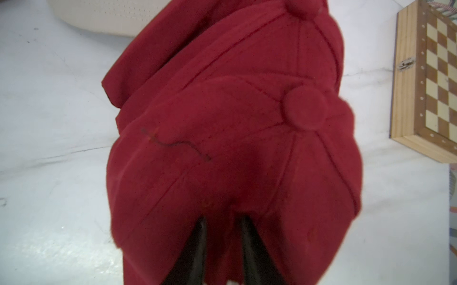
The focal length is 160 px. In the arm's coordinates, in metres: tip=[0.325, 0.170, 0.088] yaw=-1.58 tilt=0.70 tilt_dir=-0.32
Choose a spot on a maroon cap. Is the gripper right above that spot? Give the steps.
Maroon cap: pixel (230, 48)
Where the gripper would land: (224, 227)
Offset right in the picture ≈ -0.005 m (measured parallel to the ground, though from here the point appears right of the landing spot)
Offset up in the picture ≈ 0.091 m
Picture right, in the arm's axes = (cos(yaw), sin(yaw)) = (cos(-1.58), sin(-1.58)) = (-0.009, -1.000)
Picture up, in the arm's axes = (-sin(yaw), cos(yaw)) = (1.000, -0.009)
Move = offset right · picture right + offset up · picture up = -0.005 · (-0.009, -1.000) + 0.091 · (1.000, -0.009) = (0.091, 0.004) m
Target = tip + move = (0.325, 0.170) + (0.091, 0.004) = (0.416, 0.174) m
Length of the move = √(0.091² + 0.004²) = 0.091 m
Lined up (within 0.02 m)? 0.091 ≥ 0.02, so no
